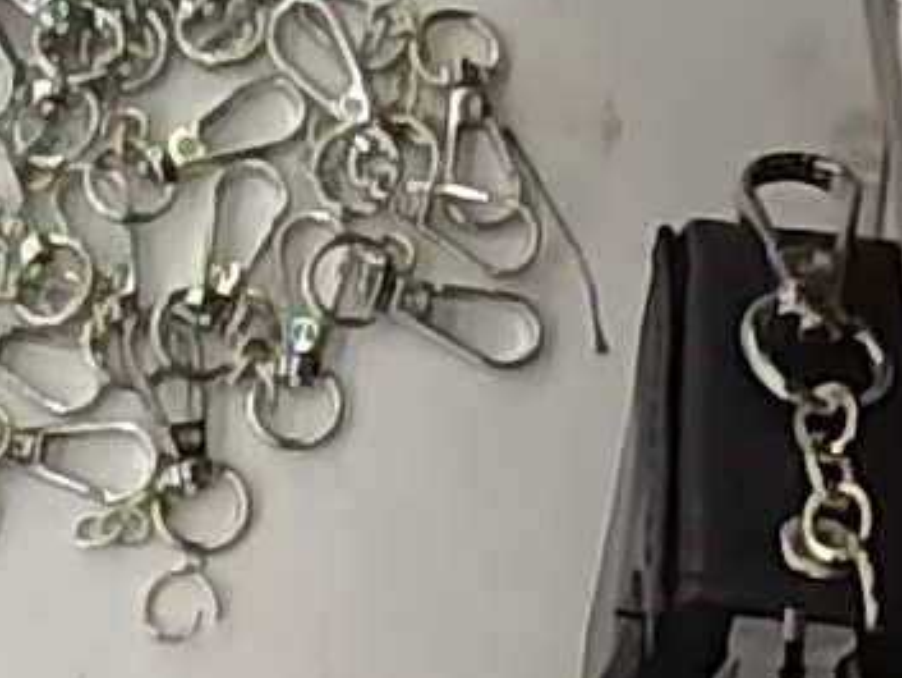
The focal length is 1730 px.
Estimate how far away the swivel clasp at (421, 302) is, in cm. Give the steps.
Opposite edges: (303, 269), (547, 335)
Real span ≈ 4.1 cm
Span in pixels = sqrt((547 - 303)^2 + (335 - 269)^2) = 253 px
Distance from the camera = focal length * real span / span in pixels = 1730 * 4.1 / 253 = 28.0 cm
